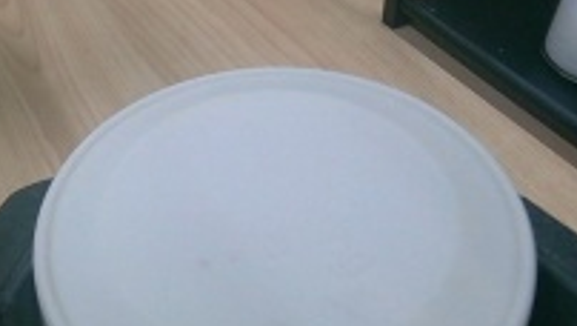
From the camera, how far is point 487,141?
302 mm

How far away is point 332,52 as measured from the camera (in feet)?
1.152

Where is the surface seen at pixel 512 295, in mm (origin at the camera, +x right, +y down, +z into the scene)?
(24, 15, 72)

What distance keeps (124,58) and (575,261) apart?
0.998 feet

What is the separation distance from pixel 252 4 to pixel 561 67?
0.576ft

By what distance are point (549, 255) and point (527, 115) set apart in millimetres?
249

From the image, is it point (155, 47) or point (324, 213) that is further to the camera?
point (155, 47)

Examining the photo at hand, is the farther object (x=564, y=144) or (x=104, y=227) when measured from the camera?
(x=564, y=144)

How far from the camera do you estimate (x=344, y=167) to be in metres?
0.084

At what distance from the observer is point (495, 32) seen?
13.29 inches

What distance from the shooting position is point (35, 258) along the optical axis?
0.234 ft

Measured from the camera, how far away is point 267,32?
14.37 inches

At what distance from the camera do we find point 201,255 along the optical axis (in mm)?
73

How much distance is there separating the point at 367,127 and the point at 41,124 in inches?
10.08

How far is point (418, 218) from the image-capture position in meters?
0.079

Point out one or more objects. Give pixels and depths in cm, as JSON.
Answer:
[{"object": "jar", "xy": [287, 293], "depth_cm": 7.0}]

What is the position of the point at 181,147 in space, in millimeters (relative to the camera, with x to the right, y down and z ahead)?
(-15, -2, 85)

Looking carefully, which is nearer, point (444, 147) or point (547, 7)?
point (444, 147)
